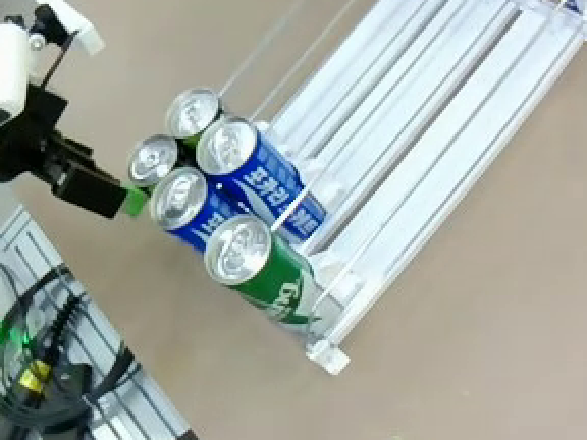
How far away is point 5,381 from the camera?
92.7 centimetres

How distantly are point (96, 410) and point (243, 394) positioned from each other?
0.330 meters

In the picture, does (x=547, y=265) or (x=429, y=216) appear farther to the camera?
(x=429, y=216)

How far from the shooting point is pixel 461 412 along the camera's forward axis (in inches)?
21.05

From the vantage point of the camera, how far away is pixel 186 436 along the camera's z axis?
787mm

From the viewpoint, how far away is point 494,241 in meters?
0.580

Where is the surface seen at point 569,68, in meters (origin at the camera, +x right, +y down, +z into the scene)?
(0.243, -0.131, 0.611)

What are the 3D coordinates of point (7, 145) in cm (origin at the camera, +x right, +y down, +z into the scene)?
(-20.3, -5.4, 50.1)

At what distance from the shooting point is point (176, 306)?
2.283ft

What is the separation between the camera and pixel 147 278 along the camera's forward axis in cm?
72.9

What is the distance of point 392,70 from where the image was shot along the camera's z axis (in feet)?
2.262

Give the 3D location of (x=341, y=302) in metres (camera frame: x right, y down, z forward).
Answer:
(0.039, 0.066, 0.598)

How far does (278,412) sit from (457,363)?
0.155 metres

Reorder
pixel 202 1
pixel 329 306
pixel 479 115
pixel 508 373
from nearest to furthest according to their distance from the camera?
pixel 508 373
pixel 329 306
pixel 479 115
pixel 202 1

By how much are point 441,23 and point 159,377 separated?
0.426 m

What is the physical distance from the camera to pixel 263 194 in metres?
0.580

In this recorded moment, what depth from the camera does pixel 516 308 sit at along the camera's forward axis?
0.549 m

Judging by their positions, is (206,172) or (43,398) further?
(43,398)

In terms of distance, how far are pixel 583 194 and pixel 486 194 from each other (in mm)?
82

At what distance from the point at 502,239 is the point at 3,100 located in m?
0.386

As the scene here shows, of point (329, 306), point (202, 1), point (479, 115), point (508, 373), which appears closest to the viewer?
point (508, 373)

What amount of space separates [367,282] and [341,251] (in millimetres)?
40
